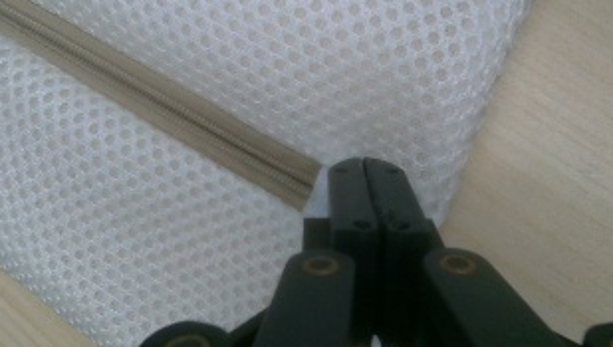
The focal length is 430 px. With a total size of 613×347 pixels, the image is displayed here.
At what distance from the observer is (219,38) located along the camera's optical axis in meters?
0.115

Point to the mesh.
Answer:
(300, 18)

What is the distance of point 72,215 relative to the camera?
0.368 feet

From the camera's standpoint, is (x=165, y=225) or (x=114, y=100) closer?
(x=165, y=225)

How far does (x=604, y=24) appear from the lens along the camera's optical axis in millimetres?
100

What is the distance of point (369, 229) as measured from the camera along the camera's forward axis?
0.070 meters

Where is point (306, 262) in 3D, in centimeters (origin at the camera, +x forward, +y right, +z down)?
(6.5, 0.0, 1.3)

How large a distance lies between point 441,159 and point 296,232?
1.52 inches

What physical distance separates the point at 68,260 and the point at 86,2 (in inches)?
3.00

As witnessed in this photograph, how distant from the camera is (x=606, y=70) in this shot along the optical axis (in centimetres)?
10.0

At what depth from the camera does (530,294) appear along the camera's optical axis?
10.6 centimetres

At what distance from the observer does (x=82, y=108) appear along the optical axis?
12.7 cm

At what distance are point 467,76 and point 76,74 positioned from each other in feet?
0.372

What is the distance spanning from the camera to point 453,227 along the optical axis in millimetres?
109

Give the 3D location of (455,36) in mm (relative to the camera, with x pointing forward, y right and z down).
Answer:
(107, 38, -35)

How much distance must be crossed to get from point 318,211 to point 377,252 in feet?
0.093

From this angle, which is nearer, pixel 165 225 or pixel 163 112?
pixel 165 225
